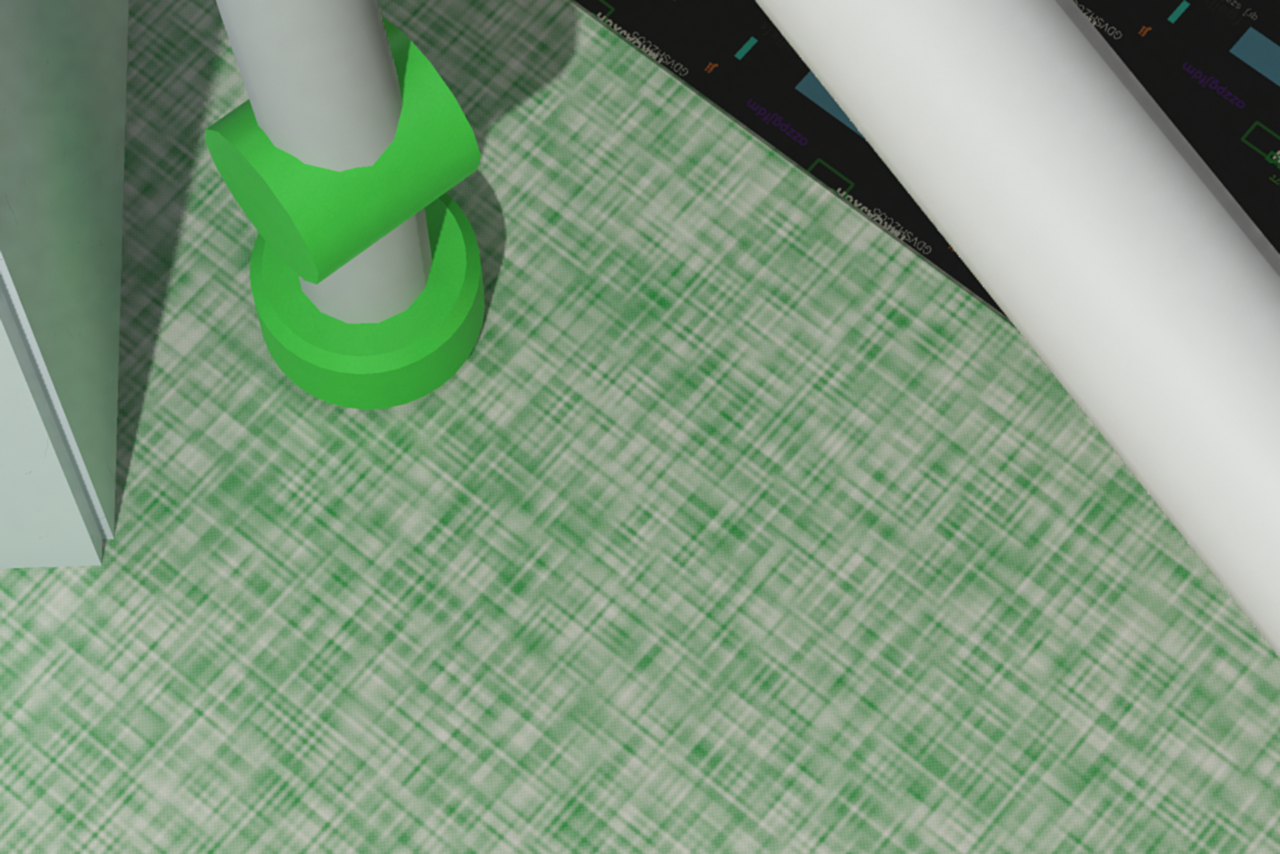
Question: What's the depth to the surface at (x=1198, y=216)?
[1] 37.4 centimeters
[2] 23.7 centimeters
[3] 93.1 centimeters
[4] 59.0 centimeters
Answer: 4

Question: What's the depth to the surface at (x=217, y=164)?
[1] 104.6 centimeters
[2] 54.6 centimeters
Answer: 1

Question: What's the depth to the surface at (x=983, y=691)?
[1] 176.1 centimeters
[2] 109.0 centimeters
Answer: 2

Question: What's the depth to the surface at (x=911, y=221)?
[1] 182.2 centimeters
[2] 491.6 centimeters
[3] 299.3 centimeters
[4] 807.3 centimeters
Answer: 1

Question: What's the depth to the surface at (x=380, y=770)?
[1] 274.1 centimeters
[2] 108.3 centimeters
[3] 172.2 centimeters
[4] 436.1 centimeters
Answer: 2

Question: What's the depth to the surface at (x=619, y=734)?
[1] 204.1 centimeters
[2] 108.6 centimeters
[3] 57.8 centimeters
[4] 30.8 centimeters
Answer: 2

